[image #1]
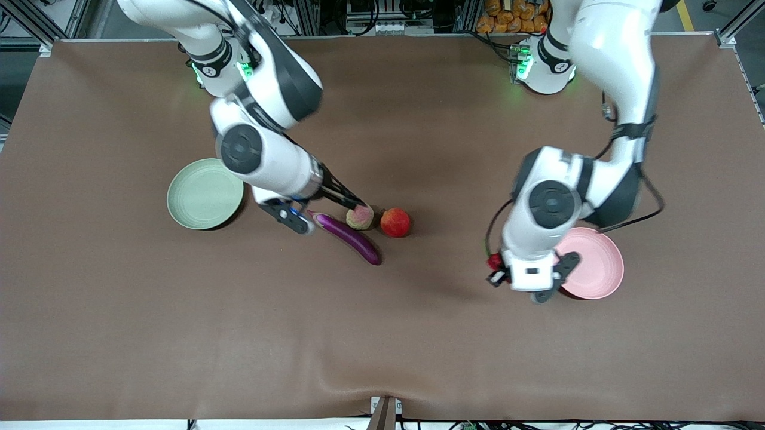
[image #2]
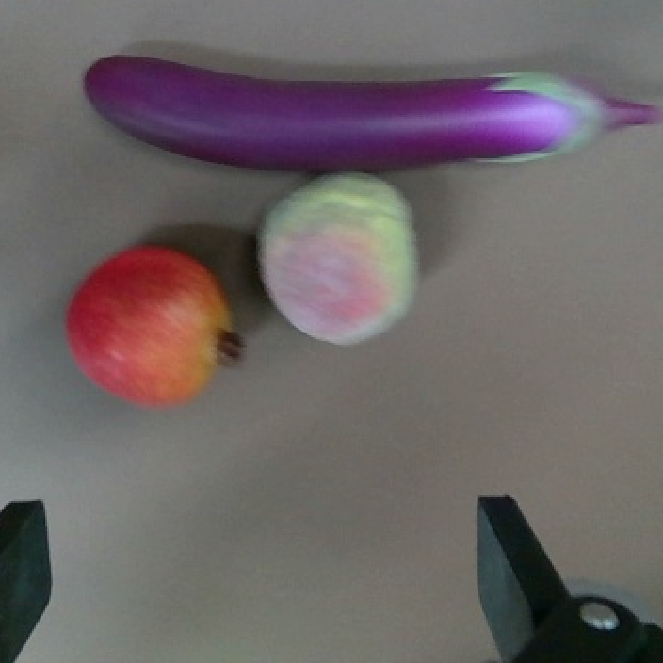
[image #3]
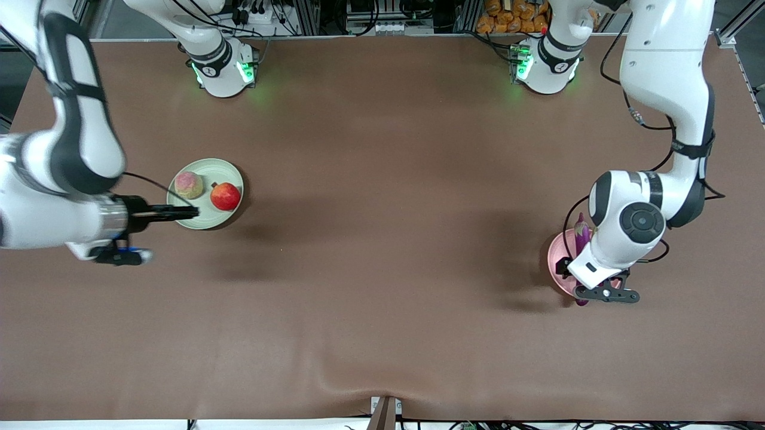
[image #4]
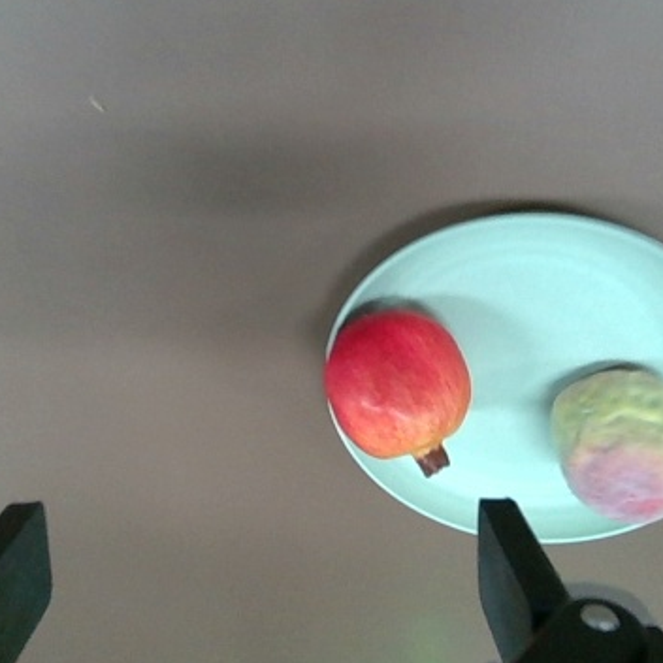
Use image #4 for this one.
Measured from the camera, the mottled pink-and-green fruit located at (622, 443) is 354 millimeters away.
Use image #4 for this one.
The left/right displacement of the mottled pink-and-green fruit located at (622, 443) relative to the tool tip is 164 millimeters right.
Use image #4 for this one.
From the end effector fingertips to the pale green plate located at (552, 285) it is 257 millimeters.
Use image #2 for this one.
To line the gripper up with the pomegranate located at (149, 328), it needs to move 62 millimeters left.
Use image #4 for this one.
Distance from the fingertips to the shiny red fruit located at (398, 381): 209 millimeters.
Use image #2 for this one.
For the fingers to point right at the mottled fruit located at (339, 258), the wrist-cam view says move up.
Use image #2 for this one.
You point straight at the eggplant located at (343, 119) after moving 26 millimeters right and 97 millimeters up.
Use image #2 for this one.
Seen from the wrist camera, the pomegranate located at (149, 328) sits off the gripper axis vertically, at 3 millimeters up.
